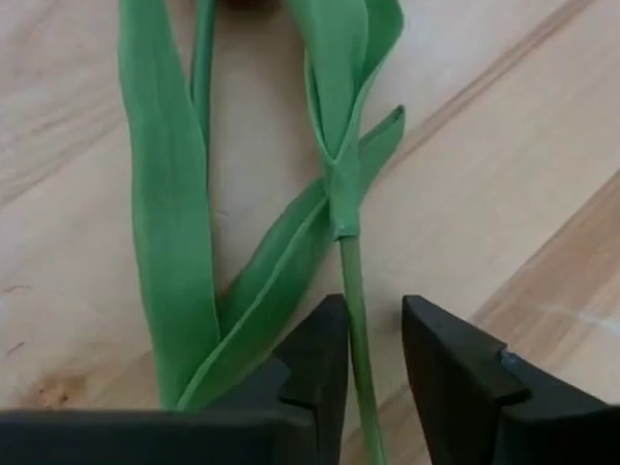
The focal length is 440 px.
> Would packing the green leaf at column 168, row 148 away shrink the tally of items right of the gripper in the camera's view? Return JSON.
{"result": "no"}
> In an image editor, if I drag the green leaf horizontally until it overlaps the gripper, which direction, left or right, do I drag? Return JSON.
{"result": "right"}
